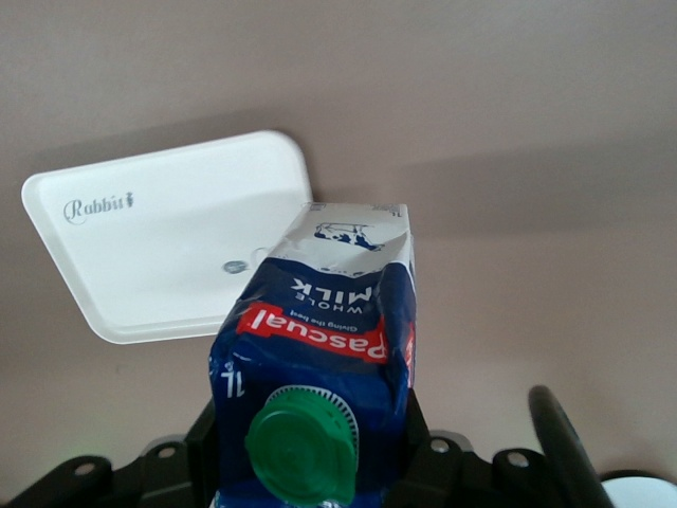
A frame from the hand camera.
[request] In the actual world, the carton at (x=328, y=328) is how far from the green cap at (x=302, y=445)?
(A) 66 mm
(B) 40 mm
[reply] (B)
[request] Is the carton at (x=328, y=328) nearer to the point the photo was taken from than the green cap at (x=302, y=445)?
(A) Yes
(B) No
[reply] (B)
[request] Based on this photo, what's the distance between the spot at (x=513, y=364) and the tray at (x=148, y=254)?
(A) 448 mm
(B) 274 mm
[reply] (A)
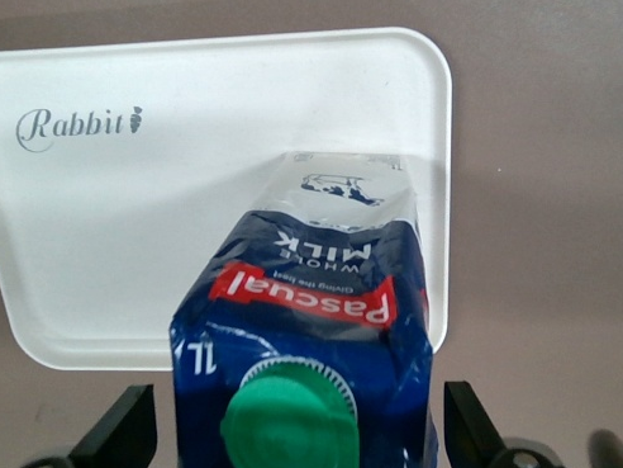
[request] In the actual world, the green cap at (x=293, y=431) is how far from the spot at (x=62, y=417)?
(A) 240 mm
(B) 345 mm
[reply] (B)
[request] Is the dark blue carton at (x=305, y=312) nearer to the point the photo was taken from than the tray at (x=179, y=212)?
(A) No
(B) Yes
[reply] (B)
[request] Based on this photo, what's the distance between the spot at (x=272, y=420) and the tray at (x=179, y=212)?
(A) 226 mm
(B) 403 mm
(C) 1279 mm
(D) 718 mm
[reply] (A)
